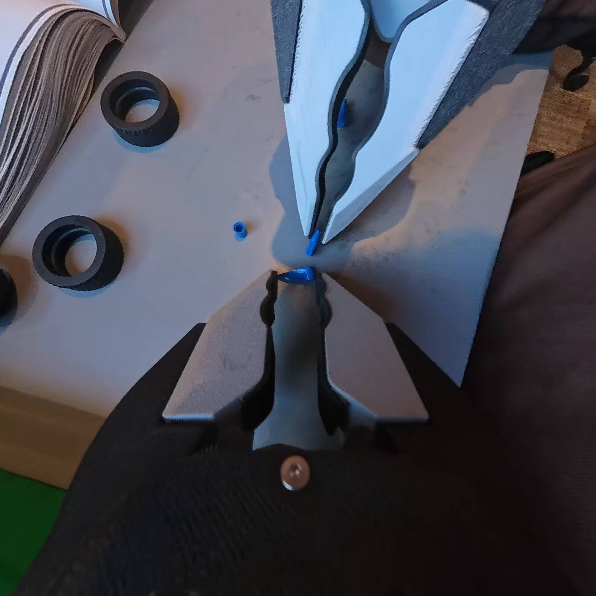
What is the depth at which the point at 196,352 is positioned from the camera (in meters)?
0.082

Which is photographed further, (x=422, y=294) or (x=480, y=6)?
(x=422, y=294)

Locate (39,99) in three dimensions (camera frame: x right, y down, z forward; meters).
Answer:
(-0.151, -0.116, 0.146)

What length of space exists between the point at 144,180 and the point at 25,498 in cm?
18.2

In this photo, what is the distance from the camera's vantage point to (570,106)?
0.925 m

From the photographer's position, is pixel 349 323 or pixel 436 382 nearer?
pixel 436 382

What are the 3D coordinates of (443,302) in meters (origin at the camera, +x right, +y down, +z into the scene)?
(0.089, 0.003, 0.154)

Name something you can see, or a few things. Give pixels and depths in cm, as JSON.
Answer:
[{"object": "blue connector", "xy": [298, 276], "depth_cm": 14.9}, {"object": "counter", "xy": [193, 167], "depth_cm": 16.4}]

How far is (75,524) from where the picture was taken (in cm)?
4.6

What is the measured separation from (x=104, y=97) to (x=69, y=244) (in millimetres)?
94

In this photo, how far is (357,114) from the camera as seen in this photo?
0.170 m

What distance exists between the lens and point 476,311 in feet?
0.502

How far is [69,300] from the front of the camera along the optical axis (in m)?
0.152

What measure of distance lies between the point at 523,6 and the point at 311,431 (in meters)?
0.191

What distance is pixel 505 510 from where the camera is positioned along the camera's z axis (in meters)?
0.048

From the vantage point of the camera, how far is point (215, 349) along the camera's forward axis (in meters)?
0.083

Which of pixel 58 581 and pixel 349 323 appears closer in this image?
pixel 58 581

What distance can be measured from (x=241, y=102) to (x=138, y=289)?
0.466ft
